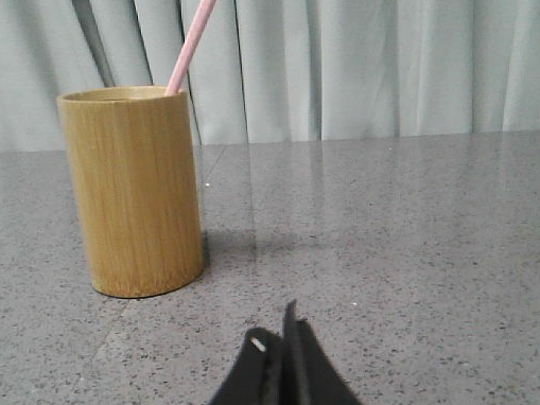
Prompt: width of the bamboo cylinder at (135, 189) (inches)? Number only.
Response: 3.0

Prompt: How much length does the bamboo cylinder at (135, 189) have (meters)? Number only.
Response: 0.150

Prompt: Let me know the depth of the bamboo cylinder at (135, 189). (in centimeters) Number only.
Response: 32.5

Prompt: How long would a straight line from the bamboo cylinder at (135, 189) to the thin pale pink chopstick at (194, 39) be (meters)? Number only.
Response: 0.099

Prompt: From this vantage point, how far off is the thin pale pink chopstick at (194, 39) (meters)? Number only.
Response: 0.320

